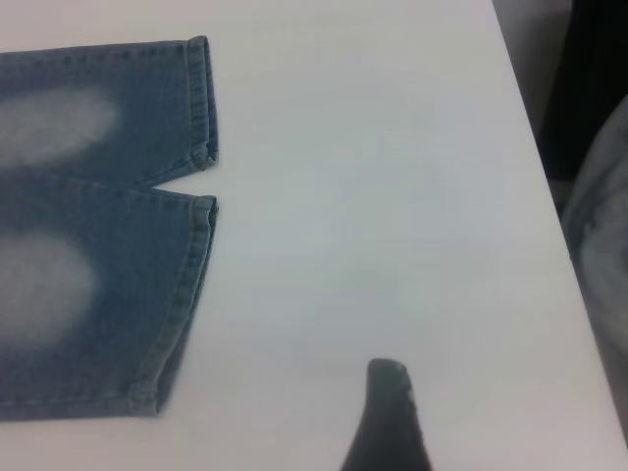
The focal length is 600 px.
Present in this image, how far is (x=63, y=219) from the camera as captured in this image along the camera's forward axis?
51.0cm

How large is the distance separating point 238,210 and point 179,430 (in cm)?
18.3

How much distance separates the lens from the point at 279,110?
56.2cm

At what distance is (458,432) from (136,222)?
44.3 cm

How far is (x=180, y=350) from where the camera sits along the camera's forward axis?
43.9 centimetres

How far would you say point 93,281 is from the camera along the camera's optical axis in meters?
0.477

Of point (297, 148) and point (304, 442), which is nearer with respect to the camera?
point (304, 442)

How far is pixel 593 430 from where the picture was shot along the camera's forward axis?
38.7cm

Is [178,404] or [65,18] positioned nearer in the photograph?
[178,404]

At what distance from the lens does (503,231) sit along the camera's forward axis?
471 mm

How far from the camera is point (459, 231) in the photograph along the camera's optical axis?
0.474m

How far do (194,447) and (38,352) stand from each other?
0.144 m

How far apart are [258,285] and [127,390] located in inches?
4.74

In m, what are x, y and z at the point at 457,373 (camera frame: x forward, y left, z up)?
(0.413, -0.103, -0.091)

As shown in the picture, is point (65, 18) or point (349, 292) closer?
point (349, 292)

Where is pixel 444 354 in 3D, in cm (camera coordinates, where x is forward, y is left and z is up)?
(42.1, -9.5, -8.0)

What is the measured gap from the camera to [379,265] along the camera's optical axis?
1.522 ft

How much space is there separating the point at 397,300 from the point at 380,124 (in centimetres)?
17.9

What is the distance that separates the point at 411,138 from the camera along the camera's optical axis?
0.530 m

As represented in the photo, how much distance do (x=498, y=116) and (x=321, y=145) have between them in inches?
6.31

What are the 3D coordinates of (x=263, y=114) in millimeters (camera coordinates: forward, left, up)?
(561, 42, 119)
